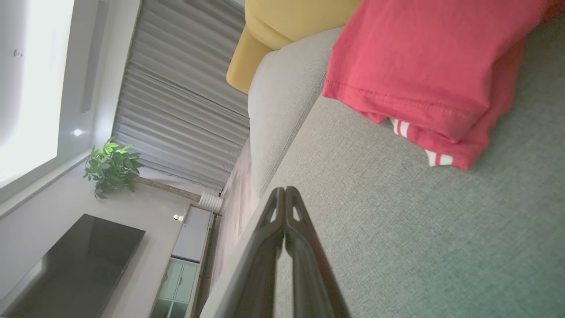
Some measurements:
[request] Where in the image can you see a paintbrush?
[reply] no paintbrush in this image
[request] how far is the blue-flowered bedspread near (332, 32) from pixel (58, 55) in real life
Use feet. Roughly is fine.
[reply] not in frame
